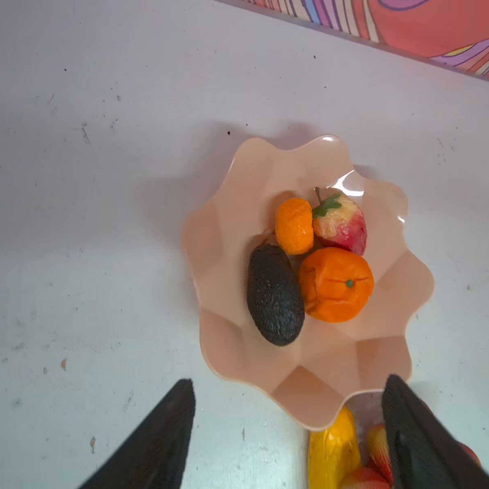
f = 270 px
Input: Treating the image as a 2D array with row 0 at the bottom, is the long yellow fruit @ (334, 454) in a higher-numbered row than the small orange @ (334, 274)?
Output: No.
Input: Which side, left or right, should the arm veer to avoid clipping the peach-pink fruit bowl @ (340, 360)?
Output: Left.
